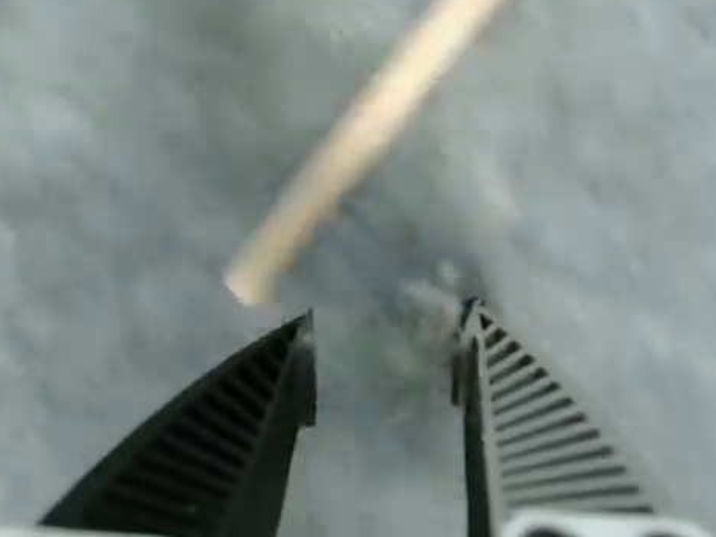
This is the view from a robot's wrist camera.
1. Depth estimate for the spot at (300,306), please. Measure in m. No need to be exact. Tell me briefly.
Around 0.16 metres.
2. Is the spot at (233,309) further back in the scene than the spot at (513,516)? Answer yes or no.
Yes.
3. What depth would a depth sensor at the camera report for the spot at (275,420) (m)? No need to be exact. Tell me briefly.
Around 0.11 metres.
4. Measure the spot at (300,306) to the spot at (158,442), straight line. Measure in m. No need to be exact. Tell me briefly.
approx 0.07 metres
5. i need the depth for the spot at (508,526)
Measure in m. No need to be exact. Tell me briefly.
I'd estimate 0.08 metres.
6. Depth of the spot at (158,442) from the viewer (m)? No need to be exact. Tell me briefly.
The depth is 0.10 metres.
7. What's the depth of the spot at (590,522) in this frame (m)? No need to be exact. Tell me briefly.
Roughly 0.08 metres from the viewpoint.
